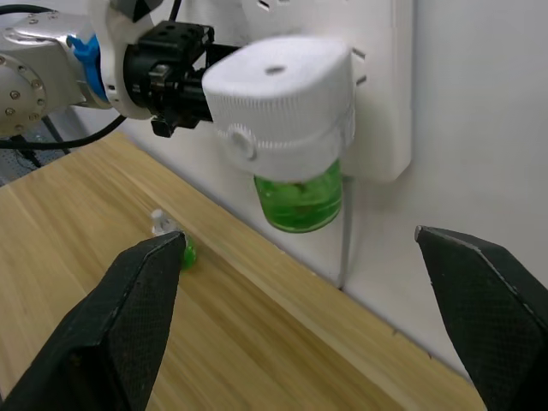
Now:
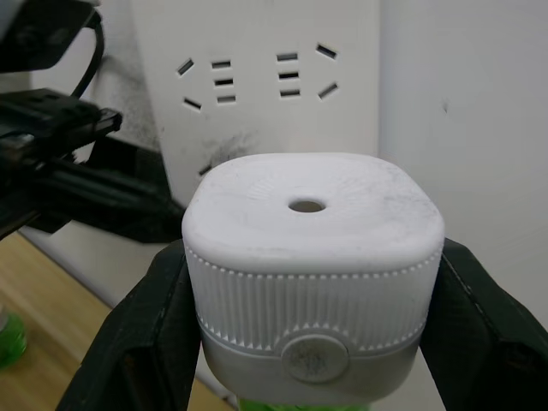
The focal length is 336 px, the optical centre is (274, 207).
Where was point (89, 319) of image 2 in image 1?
[238, 238]
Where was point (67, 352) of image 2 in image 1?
[225, 261]
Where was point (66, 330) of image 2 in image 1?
[222, 246]
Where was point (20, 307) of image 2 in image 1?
[189, 230]
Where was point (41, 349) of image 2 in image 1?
[207, 259]
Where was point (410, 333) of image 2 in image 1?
on the gripper
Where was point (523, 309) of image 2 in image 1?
on the gripper
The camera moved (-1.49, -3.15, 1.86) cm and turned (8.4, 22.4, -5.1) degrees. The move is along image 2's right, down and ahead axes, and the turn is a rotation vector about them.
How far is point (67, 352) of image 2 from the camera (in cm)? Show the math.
In image 1: (225, 261)
Lens distortion: small
Without the rotation = (225, 261) rotated by (-8.4, -22.4, 5.1) degrees = (61, 314)
Shift in y = 314 − 352 = -38 px
Pixels from centre = 314 − 207 = 107 px
Depth = (focal length × move down − pixels from centre × move ahead) / shift = (336 × (-3.15) − 107 × 1.86) / (-38) = (-1058.4 − 199.02) / (-38) = -1257.42 / (-38) = 33.1 cm
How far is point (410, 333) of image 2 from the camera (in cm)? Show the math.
In image 1: it moves with the camera, so can't triangulate
Estimated depth ≈ 6.9 cm
